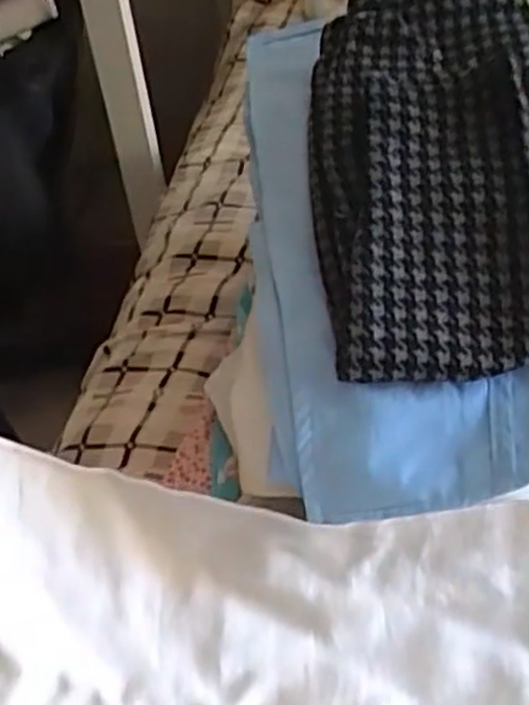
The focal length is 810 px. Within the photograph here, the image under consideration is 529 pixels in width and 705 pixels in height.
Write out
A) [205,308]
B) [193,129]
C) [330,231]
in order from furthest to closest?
[193,129]
[205,308]
[330,231]

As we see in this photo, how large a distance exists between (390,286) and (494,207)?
0.066 metres

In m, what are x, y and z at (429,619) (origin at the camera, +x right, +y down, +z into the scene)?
(0.086, 0.139, 0.414)

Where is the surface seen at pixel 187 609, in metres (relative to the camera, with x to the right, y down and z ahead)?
(-0.040, 0.135, 0.425)

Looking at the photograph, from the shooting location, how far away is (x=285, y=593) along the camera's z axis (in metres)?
0.419

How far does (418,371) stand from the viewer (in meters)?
0.374

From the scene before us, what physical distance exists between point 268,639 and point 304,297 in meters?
0.179

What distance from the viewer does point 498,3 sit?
0.461 metres

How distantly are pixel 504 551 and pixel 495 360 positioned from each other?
0.104 metres

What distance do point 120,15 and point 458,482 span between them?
0.573 metres

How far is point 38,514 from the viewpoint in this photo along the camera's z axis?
0.435m

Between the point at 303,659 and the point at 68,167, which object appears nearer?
the point at 303,659

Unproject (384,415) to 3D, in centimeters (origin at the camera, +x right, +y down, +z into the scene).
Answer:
(5.8, 3.0, 38.5)

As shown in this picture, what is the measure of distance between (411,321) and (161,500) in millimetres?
166

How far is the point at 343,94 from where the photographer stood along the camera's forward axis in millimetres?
450

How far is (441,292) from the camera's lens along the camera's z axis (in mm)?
382

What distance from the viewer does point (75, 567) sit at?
433 mm

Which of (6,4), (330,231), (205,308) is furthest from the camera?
(6,4)

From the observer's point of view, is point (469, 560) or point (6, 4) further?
point (6, 4)

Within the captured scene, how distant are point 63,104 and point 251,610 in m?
0.586

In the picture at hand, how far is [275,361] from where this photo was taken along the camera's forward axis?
0.430 metres

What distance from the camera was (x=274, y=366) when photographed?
0.430 m
